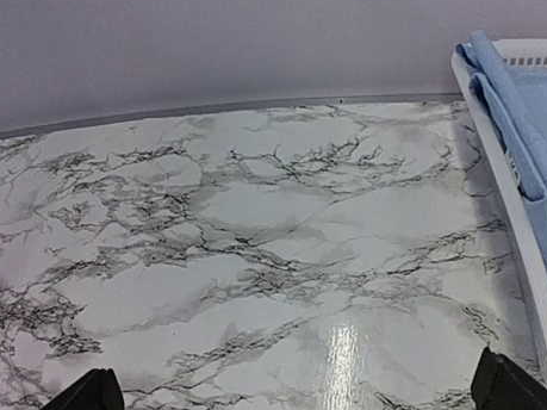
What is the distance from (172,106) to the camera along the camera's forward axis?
0.555 metres

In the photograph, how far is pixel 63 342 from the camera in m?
0.370

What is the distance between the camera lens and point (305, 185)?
0.426 metres

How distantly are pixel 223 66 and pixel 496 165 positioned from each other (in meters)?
0.355

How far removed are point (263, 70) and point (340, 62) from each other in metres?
0.096

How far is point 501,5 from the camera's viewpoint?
1.209ft

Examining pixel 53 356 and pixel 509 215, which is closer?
pixel 509 215

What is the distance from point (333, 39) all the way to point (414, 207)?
216 millimetres

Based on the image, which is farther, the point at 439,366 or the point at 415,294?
the point at 415,294

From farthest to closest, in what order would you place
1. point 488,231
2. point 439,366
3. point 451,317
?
point 488,231
point 451,317
point 439,366

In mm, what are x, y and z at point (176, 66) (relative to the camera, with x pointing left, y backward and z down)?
(127, -506, -180)

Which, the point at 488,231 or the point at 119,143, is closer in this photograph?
the point at 488,231

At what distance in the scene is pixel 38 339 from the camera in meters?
0.378

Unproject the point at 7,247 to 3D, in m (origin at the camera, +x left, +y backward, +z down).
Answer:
(0.352, -0.465, 0.059)

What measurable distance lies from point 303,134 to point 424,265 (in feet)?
0.687

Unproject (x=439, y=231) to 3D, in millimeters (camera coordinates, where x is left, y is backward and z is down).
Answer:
(-155, -364, 26)

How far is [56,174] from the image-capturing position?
1.729ft

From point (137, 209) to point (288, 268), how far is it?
0.195m

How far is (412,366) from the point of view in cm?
29.9

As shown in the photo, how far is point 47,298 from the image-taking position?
40.7 cm

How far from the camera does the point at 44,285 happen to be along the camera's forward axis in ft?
1.373

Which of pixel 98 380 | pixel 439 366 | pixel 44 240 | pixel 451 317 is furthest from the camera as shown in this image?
pixel 44 240

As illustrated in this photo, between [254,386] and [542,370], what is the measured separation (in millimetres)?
232
